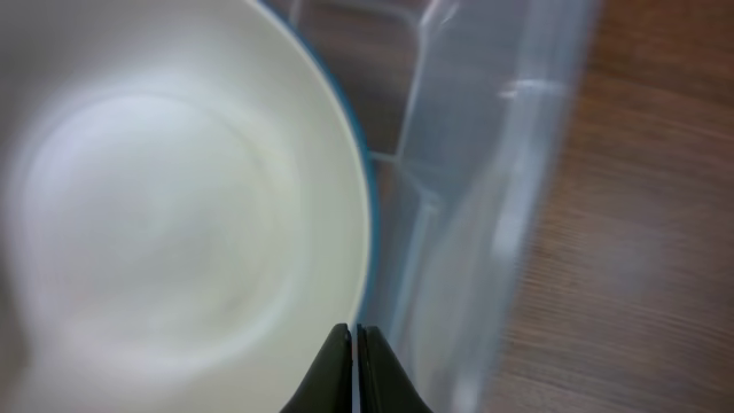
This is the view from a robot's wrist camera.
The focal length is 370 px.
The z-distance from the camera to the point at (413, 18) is 189 mm.
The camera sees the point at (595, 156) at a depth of 200 mm.
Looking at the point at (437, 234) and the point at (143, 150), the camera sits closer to the point at (143, 150).
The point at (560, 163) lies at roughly 201 mm from the camera.
